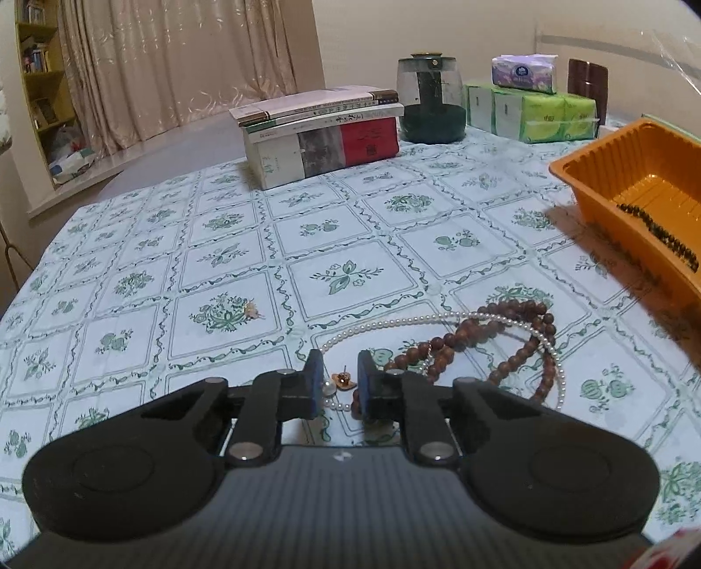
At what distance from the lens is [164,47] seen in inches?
51.79

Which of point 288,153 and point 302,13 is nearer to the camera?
point 288,153

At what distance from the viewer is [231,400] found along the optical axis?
87 mm

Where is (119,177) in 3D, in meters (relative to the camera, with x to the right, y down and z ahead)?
(-0.552, -0.249, 0.648)

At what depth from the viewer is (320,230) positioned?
30.5 cm

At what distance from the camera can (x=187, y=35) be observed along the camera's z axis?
4.371 feet

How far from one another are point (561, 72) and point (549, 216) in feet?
5.277

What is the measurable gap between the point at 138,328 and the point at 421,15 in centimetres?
151.2

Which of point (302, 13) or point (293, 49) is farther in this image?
point (293, 49)

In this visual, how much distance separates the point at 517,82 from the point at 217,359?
2.265 feet

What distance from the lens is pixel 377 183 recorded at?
0.380m

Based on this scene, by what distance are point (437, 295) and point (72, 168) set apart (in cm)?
183.2

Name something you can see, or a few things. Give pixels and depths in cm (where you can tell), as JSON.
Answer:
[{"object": "small gold-coloured earring", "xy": [343, 379], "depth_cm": 16.8}, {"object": "pearl strand", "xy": [394, 323]}, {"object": "brown bead necklace", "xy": [516, 361]}]

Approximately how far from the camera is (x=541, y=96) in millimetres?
437

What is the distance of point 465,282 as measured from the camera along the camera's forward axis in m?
0.220

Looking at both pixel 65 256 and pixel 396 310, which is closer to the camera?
pixel 396 310

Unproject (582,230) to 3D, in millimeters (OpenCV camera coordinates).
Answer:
(236, -46, 253)

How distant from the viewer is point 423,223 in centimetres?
29.2
